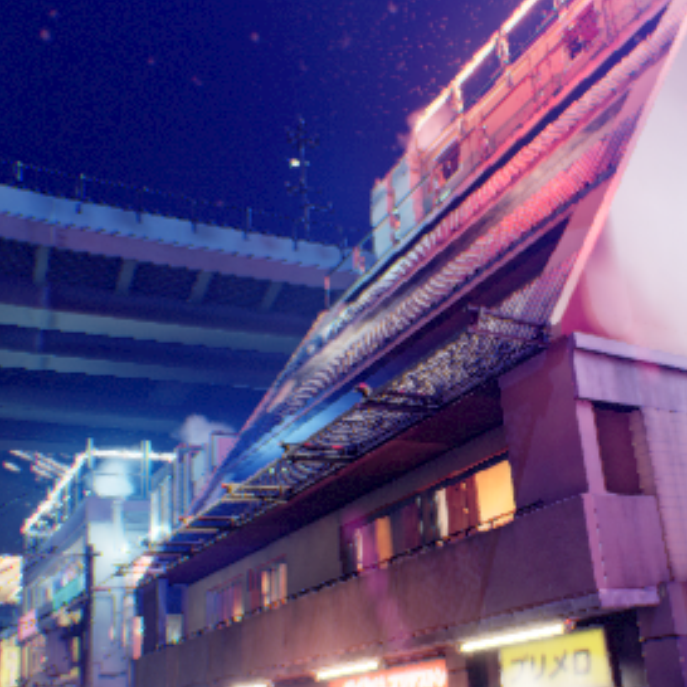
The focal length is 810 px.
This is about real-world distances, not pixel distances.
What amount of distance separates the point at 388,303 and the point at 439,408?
10.8 m

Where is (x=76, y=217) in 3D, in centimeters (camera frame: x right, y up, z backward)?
(-1156, 543, -4151)

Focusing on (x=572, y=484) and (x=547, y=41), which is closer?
(x=572, y=484)

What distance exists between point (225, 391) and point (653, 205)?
52395 millimetres

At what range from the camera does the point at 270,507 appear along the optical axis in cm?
1571

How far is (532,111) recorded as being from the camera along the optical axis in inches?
868

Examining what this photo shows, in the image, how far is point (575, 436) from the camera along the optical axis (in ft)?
28.4

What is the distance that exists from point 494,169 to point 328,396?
25.7 feet

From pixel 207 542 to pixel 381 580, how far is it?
324 inches

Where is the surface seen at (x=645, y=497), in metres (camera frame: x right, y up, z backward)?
(3.47, -1.76, -8.66)

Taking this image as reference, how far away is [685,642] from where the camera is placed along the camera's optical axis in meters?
7.86

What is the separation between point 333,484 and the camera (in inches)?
573

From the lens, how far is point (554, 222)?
12639 millimetres

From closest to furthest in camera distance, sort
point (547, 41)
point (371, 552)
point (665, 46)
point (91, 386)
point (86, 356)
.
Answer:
point (665, 46) < point (371, 552) < point (547, 41) < point (86, 356) < point (91, 386)

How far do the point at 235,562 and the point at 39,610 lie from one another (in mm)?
25154

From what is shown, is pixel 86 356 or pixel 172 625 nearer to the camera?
pixel 172 625

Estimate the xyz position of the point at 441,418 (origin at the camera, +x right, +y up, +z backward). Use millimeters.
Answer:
(1457, -1109, -11552)

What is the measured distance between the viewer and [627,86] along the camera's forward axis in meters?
14.6

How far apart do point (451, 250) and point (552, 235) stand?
6.66 meters

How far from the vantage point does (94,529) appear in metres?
34.8

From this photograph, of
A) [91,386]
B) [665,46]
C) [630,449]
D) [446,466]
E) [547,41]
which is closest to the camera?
[630,449]

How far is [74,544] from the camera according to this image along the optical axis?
37.0m

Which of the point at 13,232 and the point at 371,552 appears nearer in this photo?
the point at 371,552
